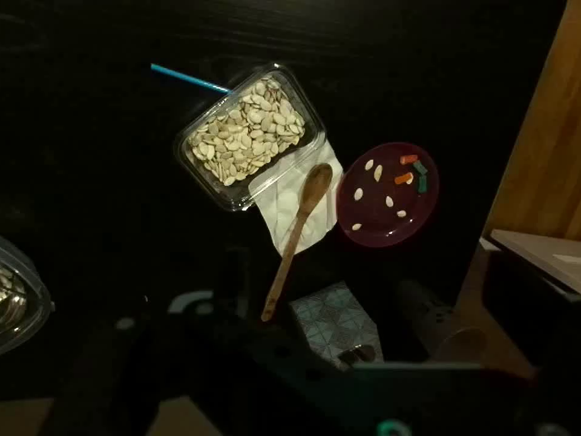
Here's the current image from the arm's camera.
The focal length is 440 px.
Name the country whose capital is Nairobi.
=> Kenya
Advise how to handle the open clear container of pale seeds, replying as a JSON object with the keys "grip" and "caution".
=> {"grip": "hold lightly by opposite sides", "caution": "keep it level so the seeds don't spill"}
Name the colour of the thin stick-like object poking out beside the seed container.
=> Blue
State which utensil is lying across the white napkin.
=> The wooden spoon
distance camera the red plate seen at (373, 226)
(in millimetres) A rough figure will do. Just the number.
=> 788
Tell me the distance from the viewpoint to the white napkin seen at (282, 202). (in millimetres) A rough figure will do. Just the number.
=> 706
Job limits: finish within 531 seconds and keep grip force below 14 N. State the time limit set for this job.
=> 531 seconds
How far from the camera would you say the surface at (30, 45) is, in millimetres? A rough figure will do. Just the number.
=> 525
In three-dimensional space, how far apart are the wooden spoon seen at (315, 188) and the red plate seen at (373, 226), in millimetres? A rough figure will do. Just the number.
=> 146
